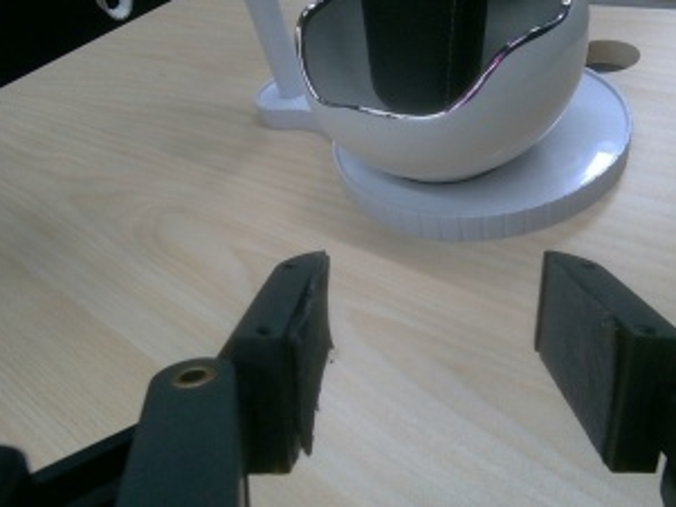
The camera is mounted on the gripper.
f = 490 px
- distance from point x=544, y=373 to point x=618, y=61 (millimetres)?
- 258 millimetres
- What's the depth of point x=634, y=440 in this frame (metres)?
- 0.070 metres
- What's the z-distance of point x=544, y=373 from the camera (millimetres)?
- 177 millimetres
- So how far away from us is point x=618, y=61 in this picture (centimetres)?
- 32.0 centimetres
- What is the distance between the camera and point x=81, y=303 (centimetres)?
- 27.6 centimetres
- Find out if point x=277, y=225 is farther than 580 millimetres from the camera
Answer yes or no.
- No
